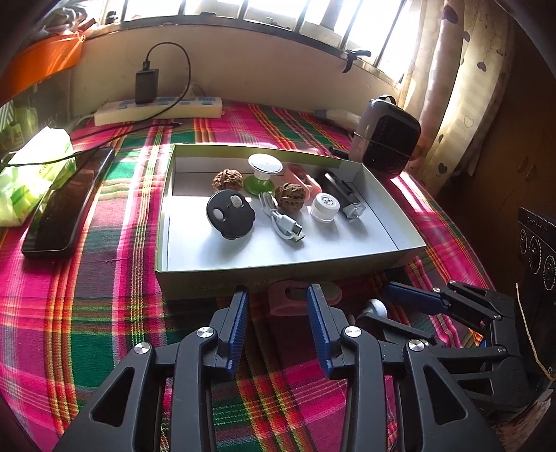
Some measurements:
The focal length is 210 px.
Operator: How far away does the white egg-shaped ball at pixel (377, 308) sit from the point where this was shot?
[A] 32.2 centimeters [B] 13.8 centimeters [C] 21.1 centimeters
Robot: [B]
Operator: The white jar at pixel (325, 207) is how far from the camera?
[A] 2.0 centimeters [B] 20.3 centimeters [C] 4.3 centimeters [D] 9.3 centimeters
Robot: [B]
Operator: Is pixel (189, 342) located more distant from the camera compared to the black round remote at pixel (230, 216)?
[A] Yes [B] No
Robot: [B]
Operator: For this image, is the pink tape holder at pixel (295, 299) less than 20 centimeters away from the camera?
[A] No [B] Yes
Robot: [B]
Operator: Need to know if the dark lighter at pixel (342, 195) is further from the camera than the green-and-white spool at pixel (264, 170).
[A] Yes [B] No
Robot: [A]
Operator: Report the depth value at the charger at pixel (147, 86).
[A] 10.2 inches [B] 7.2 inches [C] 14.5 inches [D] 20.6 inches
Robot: [A]
